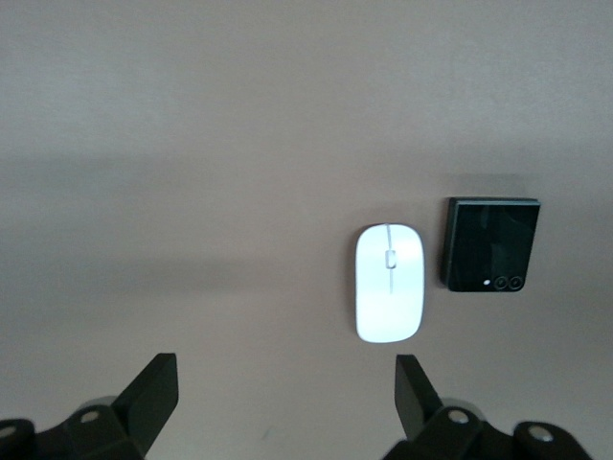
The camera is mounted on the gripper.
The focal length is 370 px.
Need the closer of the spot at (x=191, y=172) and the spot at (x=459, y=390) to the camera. Of the spot at (x=191, y=172) and the spot at (x=459, y=390), the one in front from the camera's view is the spot at (x=191, y=172).
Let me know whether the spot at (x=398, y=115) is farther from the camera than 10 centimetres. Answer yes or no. Yes.
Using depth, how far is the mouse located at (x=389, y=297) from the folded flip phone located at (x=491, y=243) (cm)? Going straight from the mouse located at (x=389, y=297) to the folded flip phone located at (x=491, y=243) covers 10.0 centimetres.
